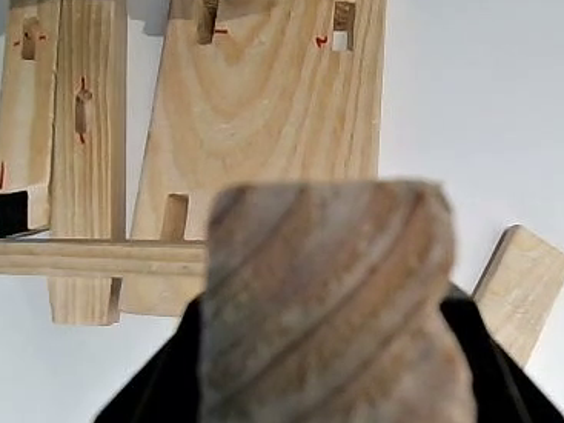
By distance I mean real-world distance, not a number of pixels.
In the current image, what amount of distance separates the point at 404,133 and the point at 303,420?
264 millimetres

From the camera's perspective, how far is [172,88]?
12.02 inches

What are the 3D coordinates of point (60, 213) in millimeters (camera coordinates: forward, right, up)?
(285, -126, -2)

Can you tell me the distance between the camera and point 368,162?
271 millimetres

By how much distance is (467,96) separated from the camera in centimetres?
30.2

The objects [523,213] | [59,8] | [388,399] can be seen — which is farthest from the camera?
[59,8]

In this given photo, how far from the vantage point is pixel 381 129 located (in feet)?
0.99

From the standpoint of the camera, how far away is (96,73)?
1.032ft

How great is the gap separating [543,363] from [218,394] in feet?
0.81

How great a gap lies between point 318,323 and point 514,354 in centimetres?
21.4

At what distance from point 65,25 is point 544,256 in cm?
32.5

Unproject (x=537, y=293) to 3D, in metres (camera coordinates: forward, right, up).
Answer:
(0.239, 0.139, -0.044)

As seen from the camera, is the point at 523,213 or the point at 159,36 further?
the point at 159,36

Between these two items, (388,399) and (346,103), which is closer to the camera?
(388,399)

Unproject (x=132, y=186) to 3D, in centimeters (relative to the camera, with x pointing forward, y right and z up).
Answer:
(30.4, -9.2, 1.5)

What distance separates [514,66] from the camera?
0.30 meters

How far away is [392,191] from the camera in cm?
7.0

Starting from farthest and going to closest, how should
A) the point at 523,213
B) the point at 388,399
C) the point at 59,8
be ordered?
1. the point at 59,8
2. the point at 523,213
3. the point at 388,399

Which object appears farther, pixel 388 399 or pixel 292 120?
pixel 292 120

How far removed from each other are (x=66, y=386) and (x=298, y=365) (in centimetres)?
26.7

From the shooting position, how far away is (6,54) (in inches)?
12.60

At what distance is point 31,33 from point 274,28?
154 millimetres

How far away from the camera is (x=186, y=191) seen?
0.28 m
